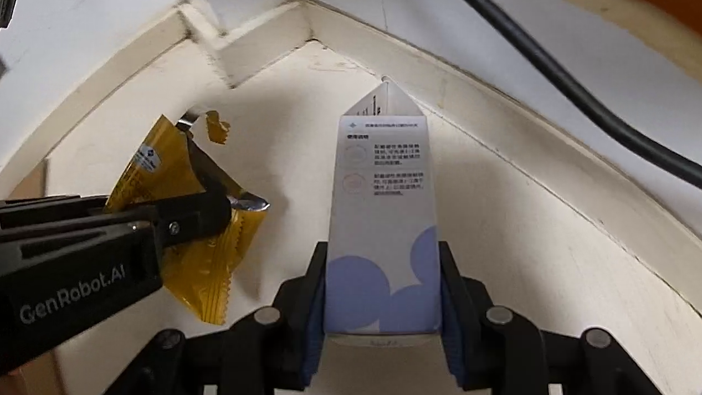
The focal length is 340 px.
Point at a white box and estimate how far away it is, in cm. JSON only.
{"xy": [381, 277], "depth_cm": 9.8}
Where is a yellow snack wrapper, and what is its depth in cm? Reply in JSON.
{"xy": [169, 164], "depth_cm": 12.2}
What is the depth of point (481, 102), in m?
0.19
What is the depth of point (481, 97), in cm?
18.5
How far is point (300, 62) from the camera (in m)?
0.28
